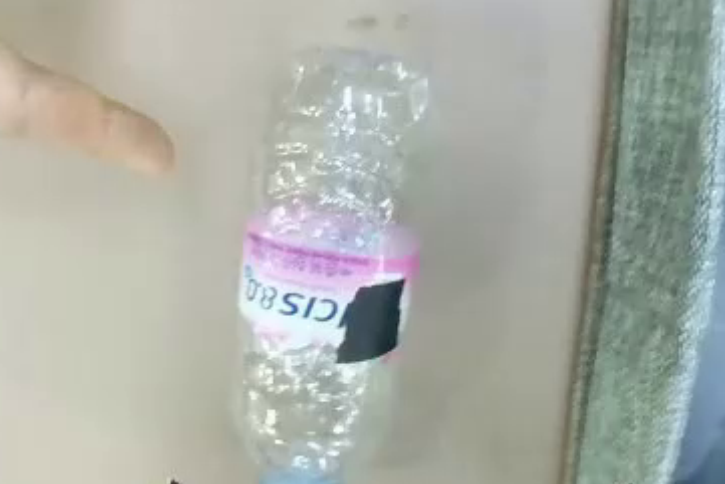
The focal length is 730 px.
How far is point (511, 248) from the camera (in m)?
0.258
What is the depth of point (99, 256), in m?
0.270
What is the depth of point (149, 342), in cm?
28.1
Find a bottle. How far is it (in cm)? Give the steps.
Pixel: (330, 258)
Edges: (239, 286), (409, 304)
Size in pixels = sqrt((409 - 239)**2 + (304 - 286)**2) = 171 px
Physical size ~ 5.3 cm
Depth = focal length * physical size / size in pixels = 730 * 5.3 / 171 = 22.6 cm
